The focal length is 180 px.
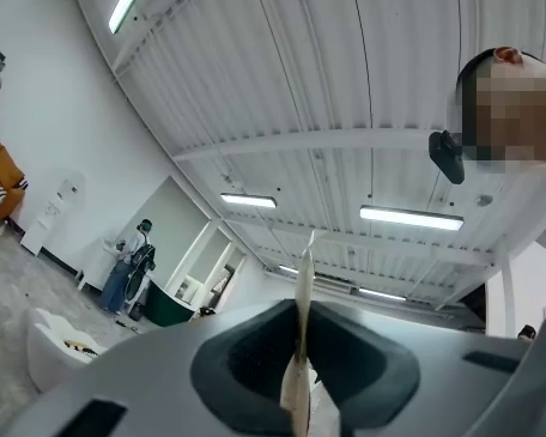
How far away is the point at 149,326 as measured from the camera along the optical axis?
2.546 meters

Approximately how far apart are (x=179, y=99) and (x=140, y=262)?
7.990ft

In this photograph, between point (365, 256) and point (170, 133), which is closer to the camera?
point (170, 133)

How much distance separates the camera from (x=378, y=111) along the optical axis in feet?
4.227

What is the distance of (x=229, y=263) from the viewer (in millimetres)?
5393

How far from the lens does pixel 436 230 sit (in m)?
1.942

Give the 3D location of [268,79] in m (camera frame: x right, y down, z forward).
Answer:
(-0.078, -1.361, 1.523)

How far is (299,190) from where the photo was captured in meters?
2.685

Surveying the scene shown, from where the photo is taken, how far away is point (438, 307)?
3.144 meters

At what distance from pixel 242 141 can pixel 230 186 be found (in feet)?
4.395

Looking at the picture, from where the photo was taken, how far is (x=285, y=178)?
2.616 m

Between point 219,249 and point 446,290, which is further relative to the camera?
point 219,249

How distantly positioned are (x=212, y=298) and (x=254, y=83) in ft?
17.671

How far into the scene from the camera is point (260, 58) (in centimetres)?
136.9

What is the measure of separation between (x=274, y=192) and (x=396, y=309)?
4.509 metres

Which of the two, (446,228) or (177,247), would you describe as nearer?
(446,228)

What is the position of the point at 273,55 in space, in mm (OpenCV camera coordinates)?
(-42, -1466, 1304)

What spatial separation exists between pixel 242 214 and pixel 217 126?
230.0cm

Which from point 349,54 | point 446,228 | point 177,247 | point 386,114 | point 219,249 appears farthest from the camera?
point 219,249

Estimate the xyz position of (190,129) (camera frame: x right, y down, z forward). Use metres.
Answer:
(-1.337, -1.397, 2.650)

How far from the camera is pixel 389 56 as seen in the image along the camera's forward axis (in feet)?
2.946

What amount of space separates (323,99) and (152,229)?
367.3cm

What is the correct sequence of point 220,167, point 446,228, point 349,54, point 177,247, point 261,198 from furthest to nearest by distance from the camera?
1. point 177,247
2. point 220,167
3. point 261,198
4. point 446,228
5. point 349,54
